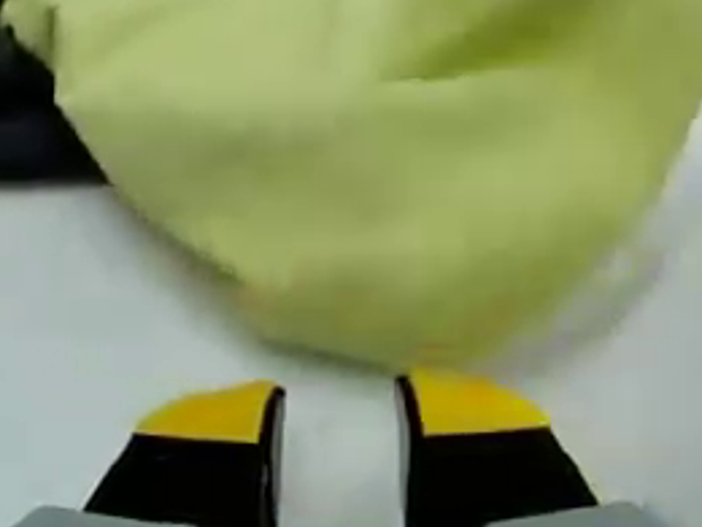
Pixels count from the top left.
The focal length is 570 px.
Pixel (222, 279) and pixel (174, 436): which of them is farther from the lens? pixel (222, 279)
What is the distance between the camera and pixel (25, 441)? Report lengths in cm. 13.1 centimetres
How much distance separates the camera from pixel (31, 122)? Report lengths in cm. 17.2 centimetres
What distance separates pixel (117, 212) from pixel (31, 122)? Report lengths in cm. 4.5 centimetres
